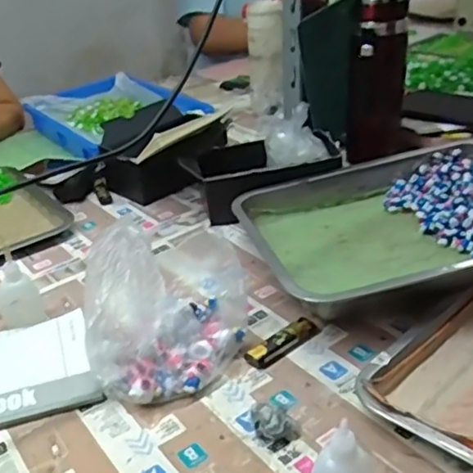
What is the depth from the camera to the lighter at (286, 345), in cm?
56.9
